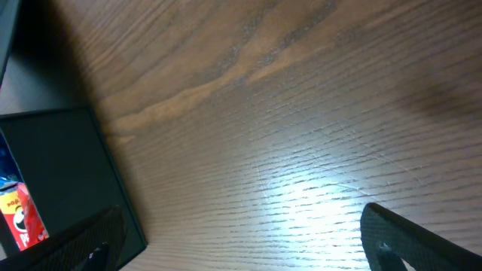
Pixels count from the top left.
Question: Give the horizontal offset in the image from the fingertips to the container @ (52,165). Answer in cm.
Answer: left by 18.2 cm

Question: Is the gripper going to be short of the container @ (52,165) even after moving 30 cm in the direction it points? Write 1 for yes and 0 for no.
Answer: 0

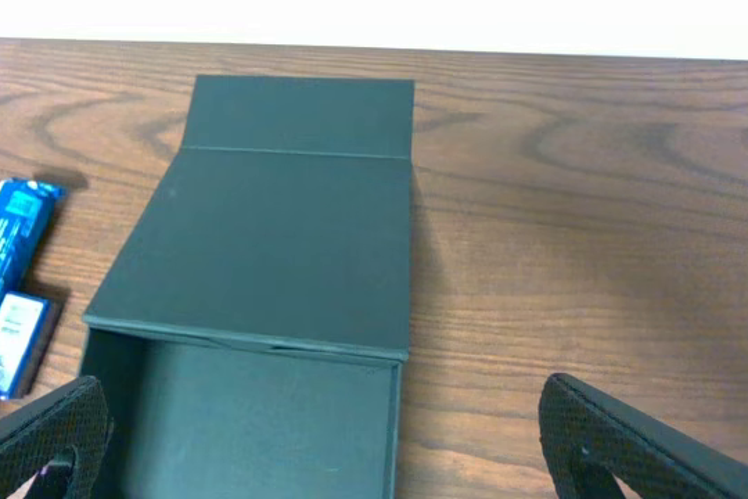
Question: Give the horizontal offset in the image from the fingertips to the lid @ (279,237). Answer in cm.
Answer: left by 2.9 cm

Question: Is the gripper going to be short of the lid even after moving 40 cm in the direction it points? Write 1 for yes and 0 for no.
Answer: 0

